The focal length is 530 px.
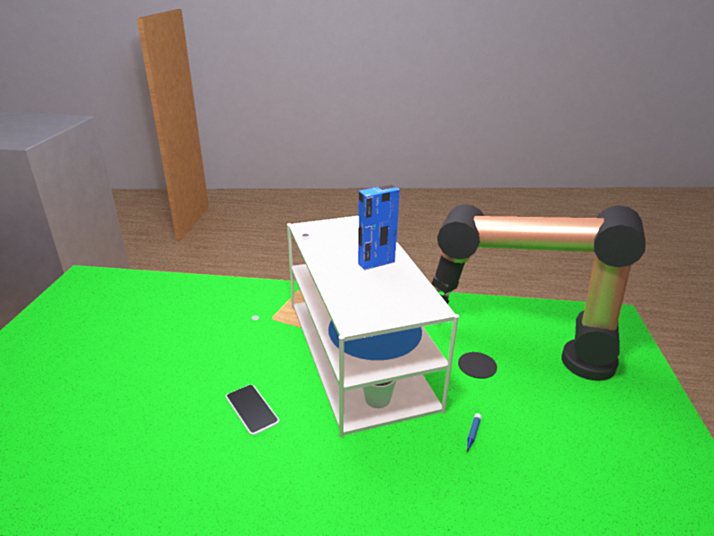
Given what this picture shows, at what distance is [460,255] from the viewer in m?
1.320

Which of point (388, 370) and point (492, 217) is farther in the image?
point (492, 217)

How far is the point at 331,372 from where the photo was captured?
4.366 feet

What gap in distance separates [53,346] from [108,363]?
186mm

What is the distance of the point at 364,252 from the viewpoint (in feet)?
3.999

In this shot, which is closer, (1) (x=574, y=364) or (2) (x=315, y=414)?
(2) (x=315, y=414)

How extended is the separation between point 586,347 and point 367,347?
55.5 cm

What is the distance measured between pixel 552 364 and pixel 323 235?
2.264 feet

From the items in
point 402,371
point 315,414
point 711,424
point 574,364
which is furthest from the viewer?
point 711,424

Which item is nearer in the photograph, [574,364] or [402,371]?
[402,371]

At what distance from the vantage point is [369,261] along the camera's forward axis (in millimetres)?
1238

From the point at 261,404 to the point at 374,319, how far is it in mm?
371

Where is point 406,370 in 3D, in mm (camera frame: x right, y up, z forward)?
(107, -221, 1146)

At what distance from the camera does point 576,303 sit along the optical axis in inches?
64.39

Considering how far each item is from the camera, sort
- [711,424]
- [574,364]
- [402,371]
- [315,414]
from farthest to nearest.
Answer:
[711,424], [574,364], [315,414], [402,371]

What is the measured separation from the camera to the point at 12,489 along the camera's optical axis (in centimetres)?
104.3

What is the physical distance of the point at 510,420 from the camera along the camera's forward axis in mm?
1220

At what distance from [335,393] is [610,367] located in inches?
27.32

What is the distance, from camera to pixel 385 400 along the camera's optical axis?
1.213 m

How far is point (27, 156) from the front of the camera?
1.960 m

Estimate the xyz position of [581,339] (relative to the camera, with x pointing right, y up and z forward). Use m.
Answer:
(0.552, -0.177, 1.303)

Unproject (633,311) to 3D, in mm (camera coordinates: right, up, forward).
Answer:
(836, -131, 1603)

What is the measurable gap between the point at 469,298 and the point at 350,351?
604mm
